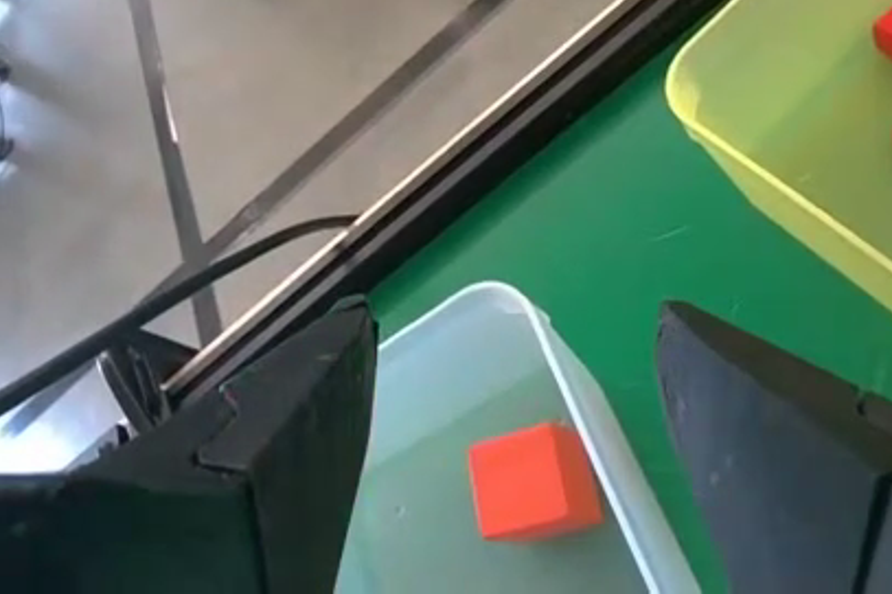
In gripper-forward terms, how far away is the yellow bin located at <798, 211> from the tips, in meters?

0.080

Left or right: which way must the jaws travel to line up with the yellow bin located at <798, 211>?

right

